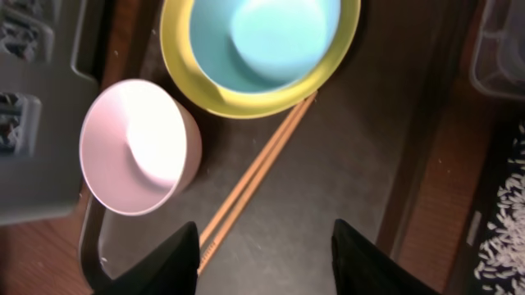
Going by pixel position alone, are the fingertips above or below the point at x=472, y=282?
Above
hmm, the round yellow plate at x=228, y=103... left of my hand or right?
Left
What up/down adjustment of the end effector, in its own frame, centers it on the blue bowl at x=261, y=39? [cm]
Up by 5.9 centimeters
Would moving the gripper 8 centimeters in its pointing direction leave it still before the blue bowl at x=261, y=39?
Yes
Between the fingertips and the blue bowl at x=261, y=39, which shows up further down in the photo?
The fingertips
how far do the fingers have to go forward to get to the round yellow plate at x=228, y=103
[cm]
17.1 centimeters
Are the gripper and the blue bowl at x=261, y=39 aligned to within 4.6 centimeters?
No
